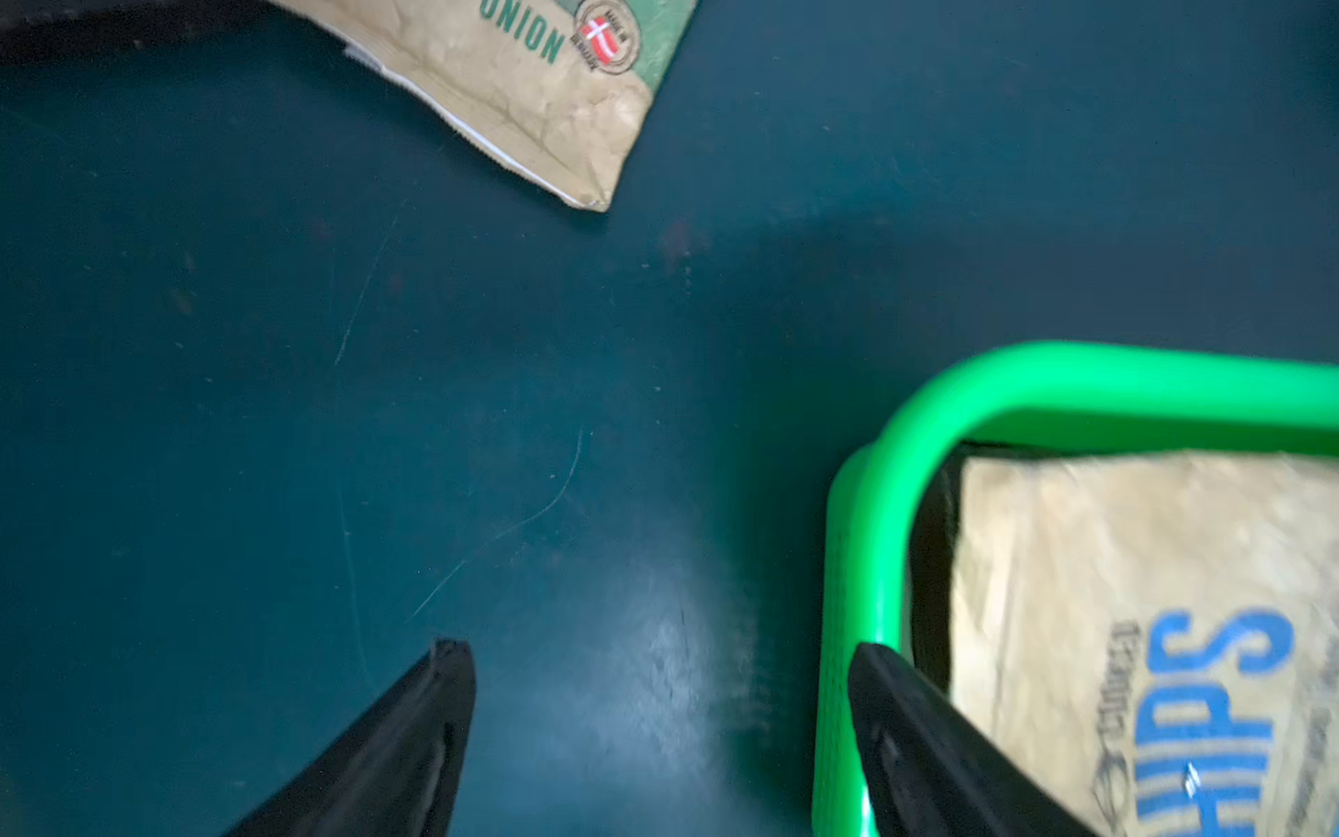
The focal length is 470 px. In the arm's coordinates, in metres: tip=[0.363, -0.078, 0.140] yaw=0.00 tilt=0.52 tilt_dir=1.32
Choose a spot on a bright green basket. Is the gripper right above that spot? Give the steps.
Bright green basket: at (1057, 396)
Spot straight below the gripper: (626, 530)
Offset right in the picture ≈ 0.131 m
Offset up in the picture ≈ 0.054 m
Picture right, in the arm's axes = (cos(yaw), sin(yaw)) = (cos(0.00), sin(0.00)) = (1.000, 0.000)
Picture up, in the arm's axes = (-sin(yaw), cos(yaw)) = (0.000, 1.000)
Move = offset right * picture right + offset up * picture up = 0.131 * (1.000, 0.000) + 0.054 * (0.000, 1.000) = (0.131, 0.054) m
Target = tip + move = (0.363, -0.078) + (0.131, 0.054) = (0.494, -0.024) m
Distance to move = sqrt(0.131^2 + 0.054^2) = 0.142 m
Lined up (within 0.02 m)? 0.142 >= 0.02, so no
